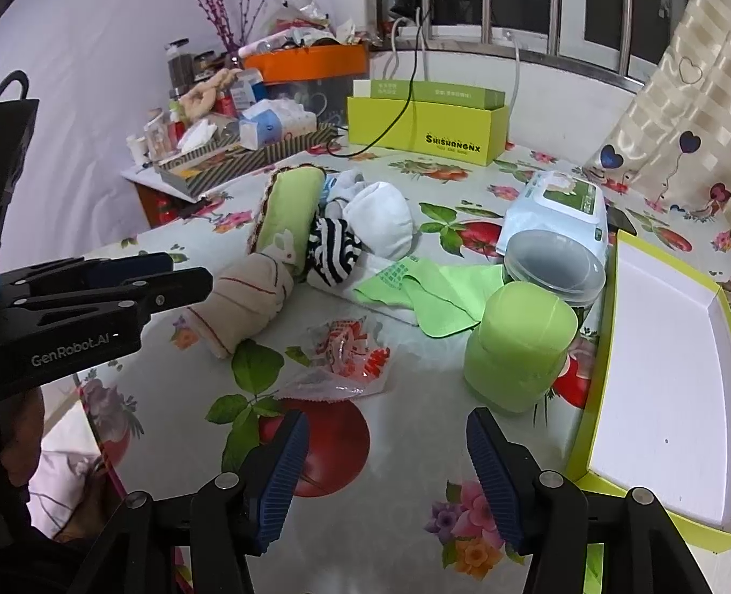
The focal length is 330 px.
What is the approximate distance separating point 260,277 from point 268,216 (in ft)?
0.262

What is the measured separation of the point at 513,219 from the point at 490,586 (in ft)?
0.826

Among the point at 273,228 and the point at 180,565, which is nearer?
the point at 180,565

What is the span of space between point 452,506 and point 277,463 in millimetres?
104

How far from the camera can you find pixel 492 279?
21.3 centimetres

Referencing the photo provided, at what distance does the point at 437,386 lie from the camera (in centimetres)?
19.0

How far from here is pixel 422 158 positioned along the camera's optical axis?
19.72 inches

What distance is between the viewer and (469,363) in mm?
174

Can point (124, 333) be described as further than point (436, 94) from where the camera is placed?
No

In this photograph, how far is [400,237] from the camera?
0.271 meters

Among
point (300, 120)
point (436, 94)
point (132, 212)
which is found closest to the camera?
point (436, 94)

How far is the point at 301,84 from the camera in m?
0.634

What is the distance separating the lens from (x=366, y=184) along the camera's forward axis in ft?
1.061

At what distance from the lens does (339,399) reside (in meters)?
0.161

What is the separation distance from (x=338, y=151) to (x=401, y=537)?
571 mm

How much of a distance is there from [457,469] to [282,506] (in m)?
0.107

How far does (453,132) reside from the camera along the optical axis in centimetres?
47.3

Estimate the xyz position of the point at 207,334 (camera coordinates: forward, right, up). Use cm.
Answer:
(19.4, -10.2, -2.2)

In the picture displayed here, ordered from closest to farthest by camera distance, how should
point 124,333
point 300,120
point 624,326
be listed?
point 124,333
point 624,326
point 300,120

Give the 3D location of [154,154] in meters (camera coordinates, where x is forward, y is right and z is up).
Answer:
(0.646, -0.526, 0.368)

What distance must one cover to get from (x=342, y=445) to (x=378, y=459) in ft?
0.071

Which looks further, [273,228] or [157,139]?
[157,139]

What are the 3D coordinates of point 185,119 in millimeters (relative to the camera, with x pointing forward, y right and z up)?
(684, -476, 478)
